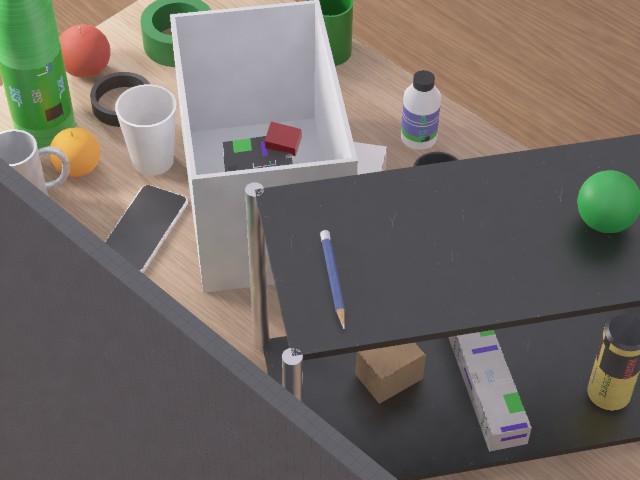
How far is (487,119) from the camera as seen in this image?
2906mm

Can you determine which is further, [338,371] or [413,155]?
[413,155]

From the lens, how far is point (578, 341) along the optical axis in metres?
1.693

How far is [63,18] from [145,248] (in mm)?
1468

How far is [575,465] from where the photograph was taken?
5.216ft

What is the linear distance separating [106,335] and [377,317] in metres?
0.273

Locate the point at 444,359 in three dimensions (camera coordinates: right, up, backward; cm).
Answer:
(15.6, -15.0, -167.4)

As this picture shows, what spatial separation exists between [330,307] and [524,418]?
0.339 meters

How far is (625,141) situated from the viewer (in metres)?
1.524

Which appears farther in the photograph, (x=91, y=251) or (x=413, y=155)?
(x=413, y=155)

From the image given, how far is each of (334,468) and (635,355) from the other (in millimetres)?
552

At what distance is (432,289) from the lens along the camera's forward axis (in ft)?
4.546

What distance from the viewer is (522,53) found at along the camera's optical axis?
3.043 m

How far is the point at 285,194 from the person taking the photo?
1469 mm

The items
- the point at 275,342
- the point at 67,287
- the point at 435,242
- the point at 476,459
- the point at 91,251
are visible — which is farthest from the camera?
the point at 275,342

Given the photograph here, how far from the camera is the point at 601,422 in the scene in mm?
1616

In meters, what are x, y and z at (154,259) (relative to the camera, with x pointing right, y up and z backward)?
(-0.221, -0.026, -1.788)

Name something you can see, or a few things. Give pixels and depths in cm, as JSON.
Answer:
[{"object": "box", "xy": [390, 369], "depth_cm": 160.0}, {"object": "block", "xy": [283, 138], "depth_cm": 168.8}]
